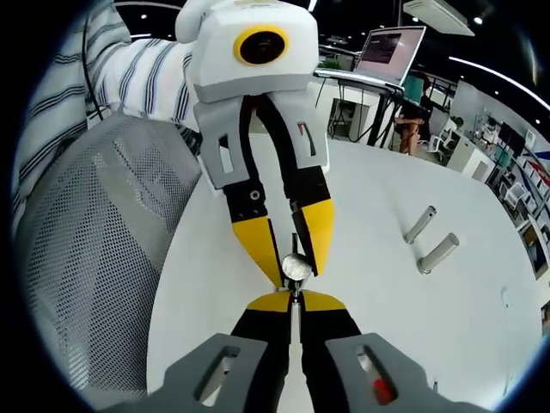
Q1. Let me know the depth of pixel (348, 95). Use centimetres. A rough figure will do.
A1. Its depth is about 147 cm.

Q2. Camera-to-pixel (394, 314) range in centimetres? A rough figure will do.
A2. About 14 cm.

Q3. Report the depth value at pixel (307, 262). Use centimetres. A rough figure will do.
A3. Maybe 11 cm.

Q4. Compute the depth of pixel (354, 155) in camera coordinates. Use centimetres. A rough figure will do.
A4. 36 cm, roughly.

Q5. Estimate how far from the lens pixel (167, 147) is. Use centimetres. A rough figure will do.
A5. About 21 cm.

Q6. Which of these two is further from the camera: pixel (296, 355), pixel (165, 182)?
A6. Pixel (165, 182), I'd say.

